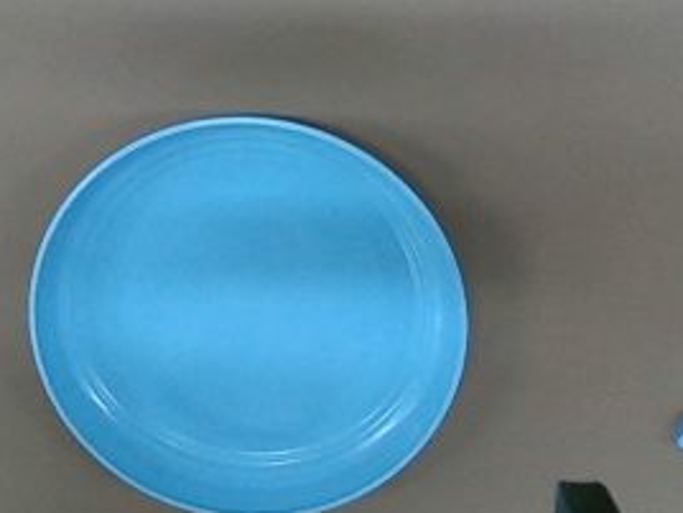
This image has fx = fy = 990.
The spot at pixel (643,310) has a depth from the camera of 19 inches.
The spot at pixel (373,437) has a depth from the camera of 19 inches.
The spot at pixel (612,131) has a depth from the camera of 17 inches.
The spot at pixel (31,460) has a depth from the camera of 20 inches.
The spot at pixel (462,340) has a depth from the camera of 18 inches.
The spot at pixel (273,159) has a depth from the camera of 17 inches.
